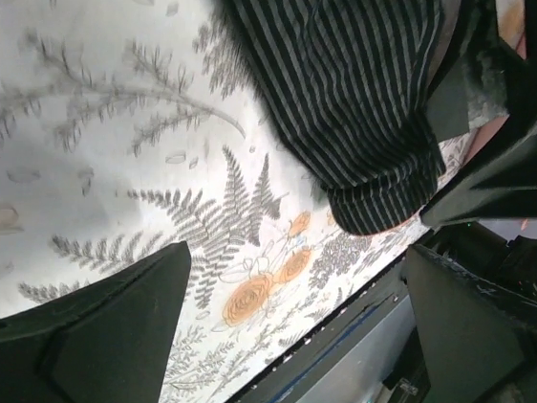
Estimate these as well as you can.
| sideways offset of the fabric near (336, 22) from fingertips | Right 17 mm |
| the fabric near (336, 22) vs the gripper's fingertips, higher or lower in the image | Higher |
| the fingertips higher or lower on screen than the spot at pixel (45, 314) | Higher |
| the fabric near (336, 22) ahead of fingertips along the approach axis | 80 mm |
